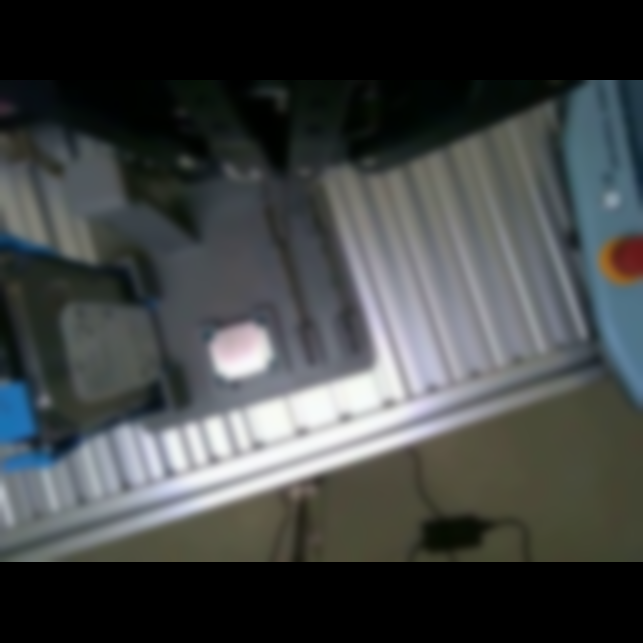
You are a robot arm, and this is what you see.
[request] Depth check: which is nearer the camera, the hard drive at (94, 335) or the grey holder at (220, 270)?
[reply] The hard drive.
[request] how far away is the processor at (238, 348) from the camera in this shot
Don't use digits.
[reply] Thirty-two centimetres.
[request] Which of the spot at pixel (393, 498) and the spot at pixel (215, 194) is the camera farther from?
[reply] The spot at pixel (393, 498).
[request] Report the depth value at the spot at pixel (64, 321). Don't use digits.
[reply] Twenty-two centimetres.
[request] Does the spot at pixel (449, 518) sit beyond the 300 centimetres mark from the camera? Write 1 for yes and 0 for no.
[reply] 0
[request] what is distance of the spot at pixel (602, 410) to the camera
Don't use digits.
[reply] One hundred twenty centimetres.
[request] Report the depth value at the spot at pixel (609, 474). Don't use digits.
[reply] One hundred twenty centimetres.
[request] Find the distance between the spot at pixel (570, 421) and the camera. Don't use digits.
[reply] One hundred twenty centimetres.
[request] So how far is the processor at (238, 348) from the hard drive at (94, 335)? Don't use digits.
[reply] Eleven centimetres.
